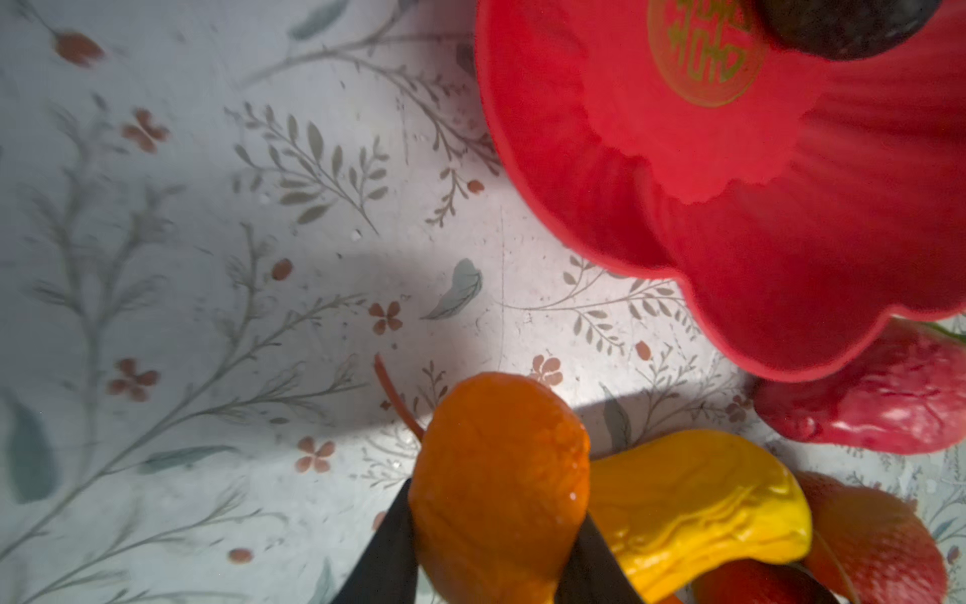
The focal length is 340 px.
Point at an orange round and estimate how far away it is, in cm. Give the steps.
Pixel: (501, 472)
Edge pixels: (410, 488), (588, 488)
Apparent size = 588 - 410 = 178 px
Actual size: about 3.8 cm
Distance = focal length * actual size / apparent size = 340 * 3.8 / 178 = 7.3 cm
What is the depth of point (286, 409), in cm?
12.3
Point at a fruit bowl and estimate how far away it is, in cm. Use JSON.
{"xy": [756, 170], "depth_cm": 15.5}
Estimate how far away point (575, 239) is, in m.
0.085
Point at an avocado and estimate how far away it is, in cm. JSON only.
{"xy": [840, 30], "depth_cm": 12.5}
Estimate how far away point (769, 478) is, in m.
0.125
